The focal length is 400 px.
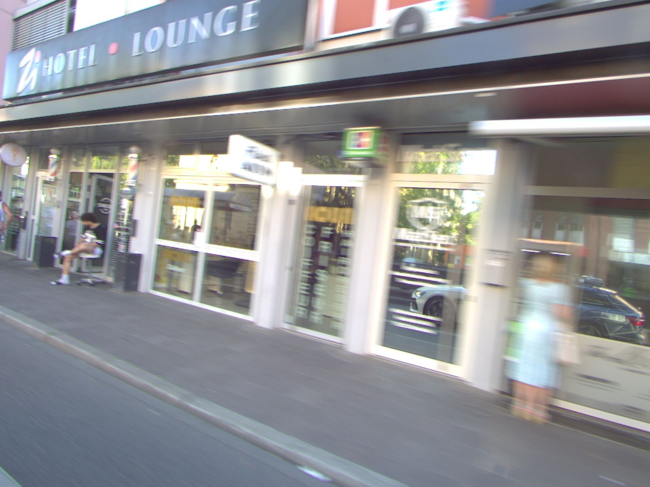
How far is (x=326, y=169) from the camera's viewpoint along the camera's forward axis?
903 cm

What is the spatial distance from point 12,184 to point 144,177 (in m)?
6.65

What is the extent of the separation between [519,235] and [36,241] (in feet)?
34.4

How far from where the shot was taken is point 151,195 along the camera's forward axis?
8090 millimetres

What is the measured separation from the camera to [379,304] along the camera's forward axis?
5.39m

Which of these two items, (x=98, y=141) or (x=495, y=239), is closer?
(x=495, y=239)

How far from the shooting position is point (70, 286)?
8253 millimetres

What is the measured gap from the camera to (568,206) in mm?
4965

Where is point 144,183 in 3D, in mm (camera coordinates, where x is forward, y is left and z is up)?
(8229, 3667, 1170)

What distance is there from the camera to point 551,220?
16.6ft

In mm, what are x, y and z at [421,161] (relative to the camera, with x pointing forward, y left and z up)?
(5097, -1226, 997)

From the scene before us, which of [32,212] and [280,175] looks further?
[32,212]

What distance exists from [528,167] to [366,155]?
6.12ft

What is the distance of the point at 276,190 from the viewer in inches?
252

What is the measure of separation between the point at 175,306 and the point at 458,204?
520 centimetres

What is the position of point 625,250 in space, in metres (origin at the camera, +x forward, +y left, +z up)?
(4.03, -3.07, -0.07)

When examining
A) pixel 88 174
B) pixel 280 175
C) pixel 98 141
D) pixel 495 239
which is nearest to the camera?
pixel 495 239

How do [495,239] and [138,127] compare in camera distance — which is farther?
[138,127]

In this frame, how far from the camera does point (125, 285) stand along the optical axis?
7.90 m

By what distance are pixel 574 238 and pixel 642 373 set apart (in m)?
1.42

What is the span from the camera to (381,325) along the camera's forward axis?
531 centimetres

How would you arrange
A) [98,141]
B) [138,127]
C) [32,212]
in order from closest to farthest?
[138,127] < [98,141] < [32,212]

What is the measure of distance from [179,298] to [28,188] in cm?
674
